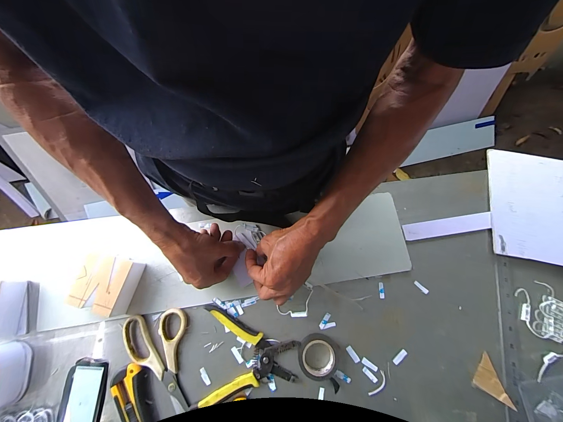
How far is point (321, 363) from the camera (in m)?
0.368
